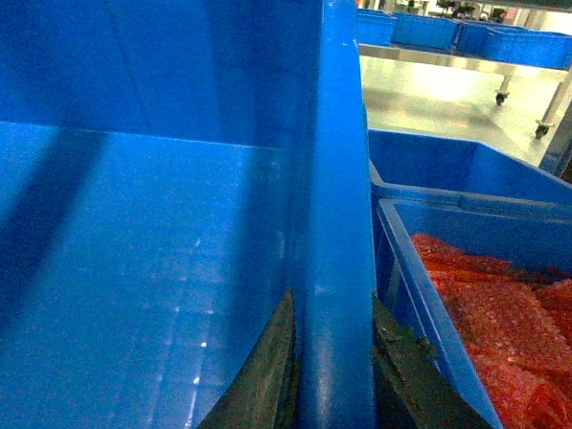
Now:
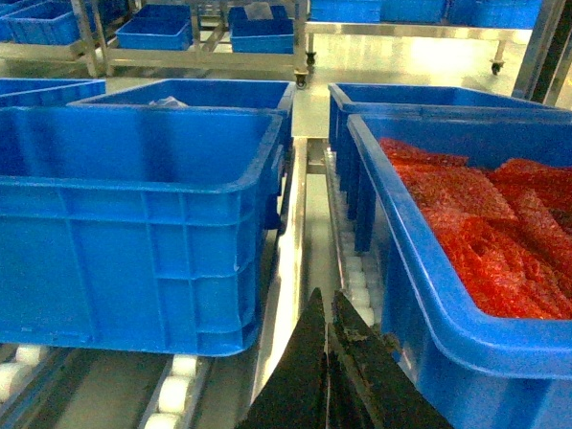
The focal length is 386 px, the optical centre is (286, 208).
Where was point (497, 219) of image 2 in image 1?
[560, 372]
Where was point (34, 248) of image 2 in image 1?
out of view
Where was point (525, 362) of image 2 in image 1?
out of view
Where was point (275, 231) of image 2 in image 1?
hidden
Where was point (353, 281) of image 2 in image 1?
hidden
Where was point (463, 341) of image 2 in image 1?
out of view
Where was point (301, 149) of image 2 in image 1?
hidden
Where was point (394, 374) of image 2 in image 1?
on the gripper
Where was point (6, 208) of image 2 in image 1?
out of view
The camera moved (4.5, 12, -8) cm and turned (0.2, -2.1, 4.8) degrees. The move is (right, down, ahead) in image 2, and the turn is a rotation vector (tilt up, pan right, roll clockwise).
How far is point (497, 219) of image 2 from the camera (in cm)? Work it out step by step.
Match in image 1: (560, 372)
Lens distortion: small
Without the rotation = (560, 372) rotated by (-0.2, 2.1, -4.8) degrees = (596, 353)
Shift in y = 353 - 219 = 134 px
Pixels from centre = 353 - 208 = 145 px
Depth = (focal length * move down - pixels from centre * move ahead) / shift = (386 * 12 - 145 * (-8)) / 134 = (4632 - (-1160)) / 134 = 5792 / 134 = 43.2 cm
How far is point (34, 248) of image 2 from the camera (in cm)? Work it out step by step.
Match in image 1: out of view, so can't triangulate
Depth ~ 30.6 cm
